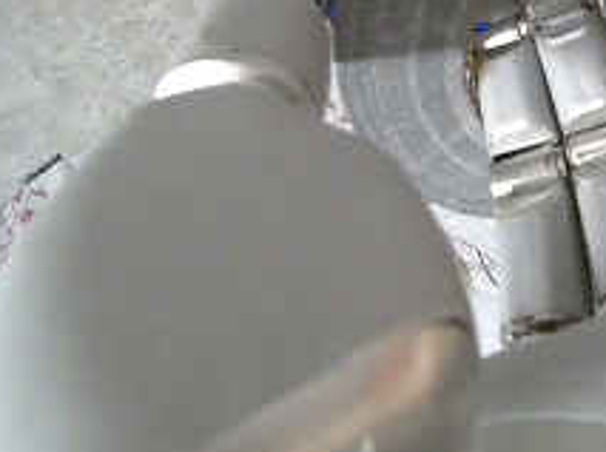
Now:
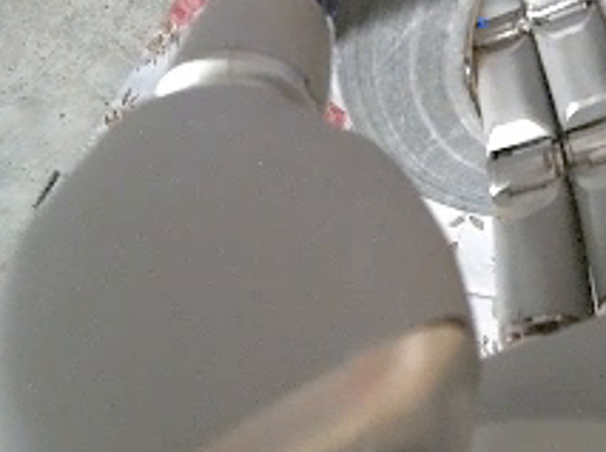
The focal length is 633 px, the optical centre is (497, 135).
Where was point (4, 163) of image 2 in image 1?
[14, 133]
